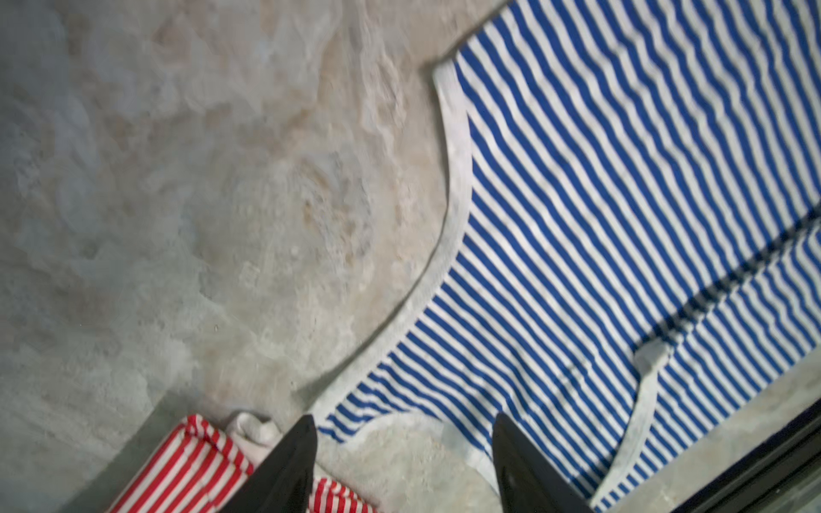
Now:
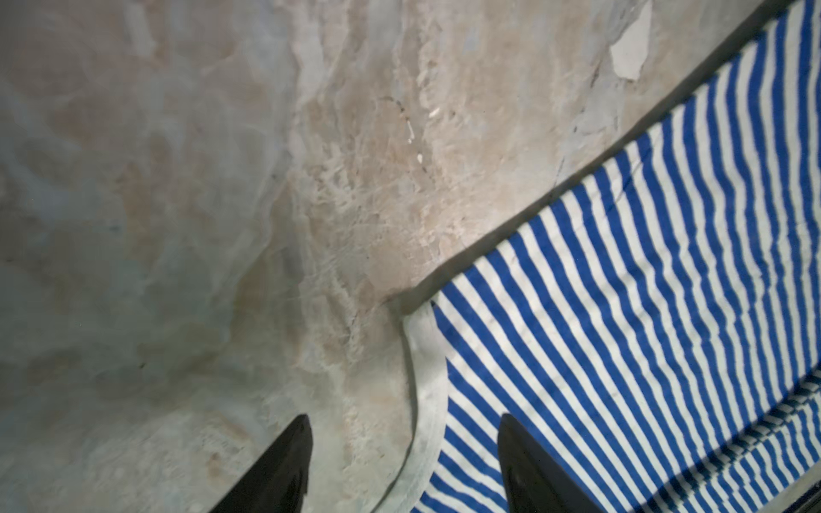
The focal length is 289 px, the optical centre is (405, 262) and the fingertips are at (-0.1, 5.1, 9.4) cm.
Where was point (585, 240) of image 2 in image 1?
[574, 10]
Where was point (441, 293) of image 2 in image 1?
[459, 52]
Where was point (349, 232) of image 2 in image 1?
[391, 11]
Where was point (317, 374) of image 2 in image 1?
[374, 135]
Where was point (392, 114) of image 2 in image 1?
out of view
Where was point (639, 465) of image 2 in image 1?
[663, 267]
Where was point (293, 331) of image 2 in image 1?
[357, 96]
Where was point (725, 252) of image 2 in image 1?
[716, 21]
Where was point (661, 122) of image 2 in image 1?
out of view
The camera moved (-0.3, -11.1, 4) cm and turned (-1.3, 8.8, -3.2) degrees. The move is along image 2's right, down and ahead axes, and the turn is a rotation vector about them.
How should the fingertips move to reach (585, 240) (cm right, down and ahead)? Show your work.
In image 1: (574, 10)
Lens distortion: small, but non-square pixels can throw off triangulation
Depth by eye ≈ 11.6 cm
Right of the camera = (x − centre x) × depth / focal length = (585 − 405) × 11.6 / 289 = 7.2 cm
Down from the camera = (y − centre y) × depth / focal length = (240 − 262) × 11.6 / 289 = -0.9 cm
Offset = (right, down, depth) − fingertips = (7.2, -0.9, 11.6) − (-0.1, 5.1, 9.4) = (7.3, -6.0, 2.2) cm
If I closed now, would that point be between the fingertips? no
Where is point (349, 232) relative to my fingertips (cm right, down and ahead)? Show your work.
In image 1: (391, 11)
Lens distortion: small, but non-square pixels can throw off triangulation
Depth by eye ≈ 9.7 cm
Right of the camera = (x − centre x) × depth / focal length = (349 − 405) × 9.7 / 289 = -1.9 cm
Down from the camera = (y − centre y) × depth / focal length = (232 − 262) × 9.7 / 289 = -1.0 cm
Offset = (right, down, depth) − fingertips = (-1.9, -1.0, 9.7) − (-0.1, 5.1, 9.4) = (-1.8, -6.1, 0.3) cm
If I closed now, would that point be between the fingertips? no
